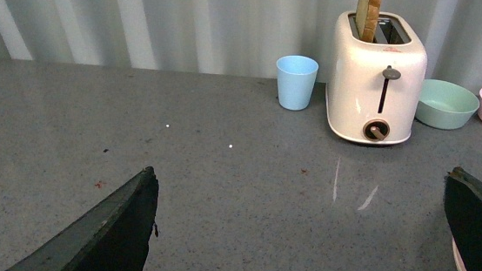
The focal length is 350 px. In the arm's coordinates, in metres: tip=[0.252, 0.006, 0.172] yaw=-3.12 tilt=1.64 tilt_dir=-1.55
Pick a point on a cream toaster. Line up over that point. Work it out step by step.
Cream toaster: at (376, 80)
Spot straight below the gripper: below the picture
Gap right in the picture ≈ 0.148 m
Gap up in the picture ≈ 0.375 m
Picture right, in the arm's axes = (cos(yaw), sin(yaw)) = (cos(-3.12), sin(-3.12)) = (-1.000, -0.022)
Picture up, in the arm's axes = (-sin(yaw), cos(yaw)) = (0.022, -1.000)
Move = gap right × picture right + gap up × picture up = 0.148 × (-1.000, -0.022) + 0.375 × (0.022, -1.000) = (-0.140, -0.378) m
New position = tip + move = (0.252, 0.006) + (-0.140, -0.378) = (0.112, -0.372) m
Length of the move = √((-0.140)² + (-0.378)²) = 0.403 m
Lined up already (within 0.02 m)? 0.403 ≥ 0.02, so no
